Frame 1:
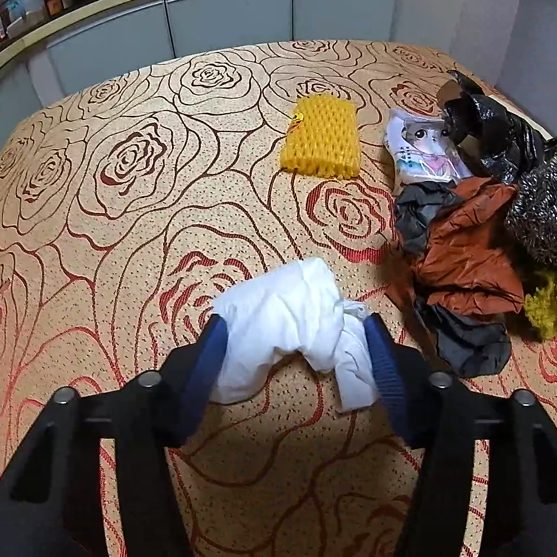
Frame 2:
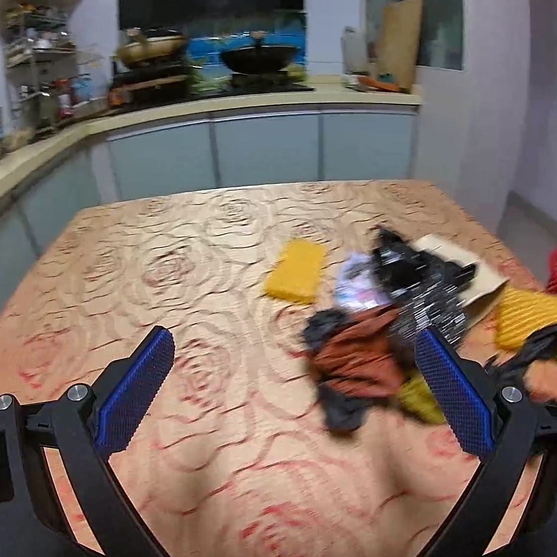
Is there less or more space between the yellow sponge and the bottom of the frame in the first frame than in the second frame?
more
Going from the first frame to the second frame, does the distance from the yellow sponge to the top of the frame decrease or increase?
increase
